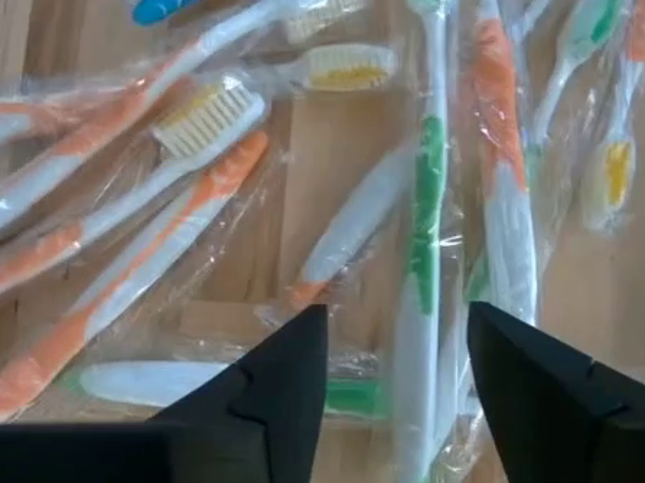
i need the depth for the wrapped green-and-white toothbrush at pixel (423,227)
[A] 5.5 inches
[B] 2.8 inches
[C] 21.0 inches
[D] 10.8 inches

A

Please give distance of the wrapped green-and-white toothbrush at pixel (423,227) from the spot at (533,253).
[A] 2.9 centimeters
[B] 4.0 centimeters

B

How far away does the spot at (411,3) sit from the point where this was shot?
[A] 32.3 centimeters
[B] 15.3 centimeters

B

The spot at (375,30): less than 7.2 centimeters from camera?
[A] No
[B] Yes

A

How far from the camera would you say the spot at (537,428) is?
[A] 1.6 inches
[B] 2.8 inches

B

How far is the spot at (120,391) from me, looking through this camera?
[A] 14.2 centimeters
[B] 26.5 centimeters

A

